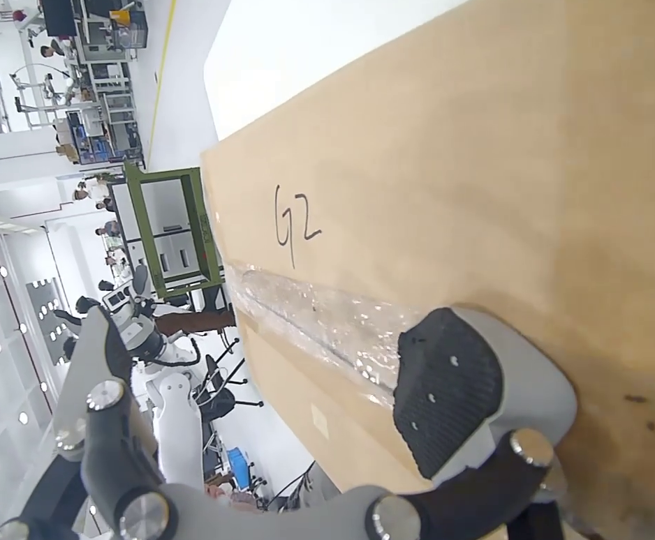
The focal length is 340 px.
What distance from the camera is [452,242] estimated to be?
9.3 centimetres

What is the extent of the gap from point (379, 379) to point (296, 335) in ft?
0.262

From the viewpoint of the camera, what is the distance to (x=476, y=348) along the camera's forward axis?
7.4 centimetres

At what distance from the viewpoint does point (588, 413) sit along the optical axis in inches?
2.88

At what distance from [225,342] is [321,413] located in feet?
12.648

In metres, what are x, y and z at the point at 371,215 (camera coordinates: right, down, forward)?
(0.015, -0.019, 0.125)

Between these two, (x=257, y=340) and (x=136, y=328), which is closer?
(x=257, y=340)

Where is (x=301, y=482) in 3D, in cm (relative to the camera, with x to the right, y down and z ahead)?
(-8.4, 67.9, 100.4)

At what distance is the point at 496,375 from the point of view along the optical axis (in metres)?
0.069

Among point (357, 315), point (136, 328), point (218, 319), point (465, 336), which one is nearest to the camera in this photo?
point (465, 336)

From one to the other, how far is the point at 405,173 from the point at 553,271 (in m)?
0.051

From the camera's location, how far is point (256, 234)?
22.0 cm

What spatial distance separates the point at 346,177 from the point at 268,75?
43.1 cm

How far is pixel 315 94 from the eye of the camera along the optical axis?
0.134 metres

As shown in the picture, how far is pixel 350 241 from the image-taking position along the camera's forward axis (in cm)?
14.0

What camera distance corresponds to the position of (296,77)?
0.420 meters

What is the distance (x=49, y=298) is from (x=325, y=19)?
7866 millimetres

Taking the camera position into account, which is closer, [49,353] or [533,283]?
[533,283]

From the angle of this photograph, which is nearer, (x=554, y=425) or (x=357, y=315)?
(x=554, y=425)

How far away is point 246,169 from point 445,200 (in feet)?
0.471

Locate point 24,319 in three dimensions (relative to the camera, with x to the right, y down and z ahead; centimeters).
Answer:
(-596.3, 94.4, 568.9)

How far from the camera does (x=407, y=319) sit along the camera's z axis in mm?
117

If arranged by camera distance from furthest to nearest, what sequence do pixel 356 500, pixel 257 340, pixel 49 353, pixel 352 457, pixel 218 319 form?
pixel 49 353, pixel 218 319, pixel 257 340, pixel 352 457, pixel 356 500
